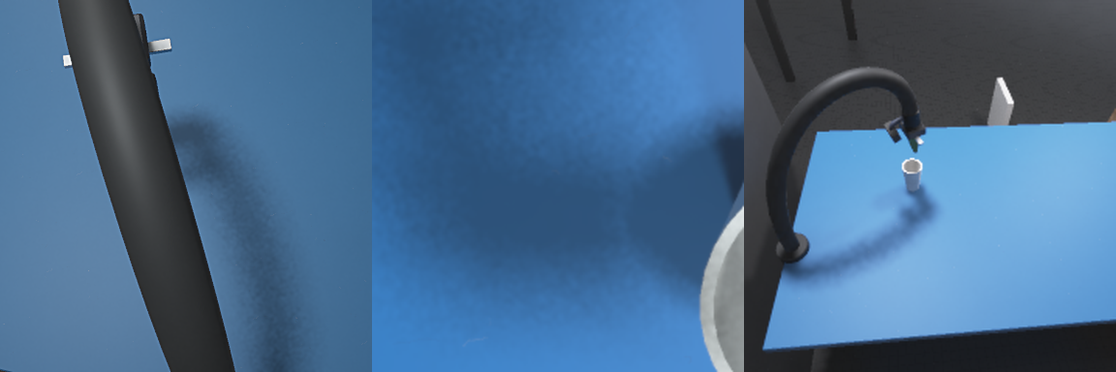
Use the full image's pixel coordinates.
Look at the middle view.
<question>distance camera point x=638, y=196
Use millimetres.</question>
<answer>274 mm</answer>
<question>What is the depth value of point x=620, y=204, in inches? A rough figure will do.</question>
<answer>11 in</answer>
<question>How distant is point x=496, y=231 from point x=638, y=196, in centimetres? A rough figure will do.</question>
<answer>5 cm</answer>
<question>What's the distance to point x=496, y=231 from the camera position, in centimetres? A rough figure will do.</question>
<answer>29 cm</answer>
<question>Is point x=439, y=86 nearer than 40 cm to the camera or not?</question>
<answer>yes</answer>
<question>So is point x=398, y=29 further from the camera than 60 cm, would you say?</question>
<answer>no</answer>
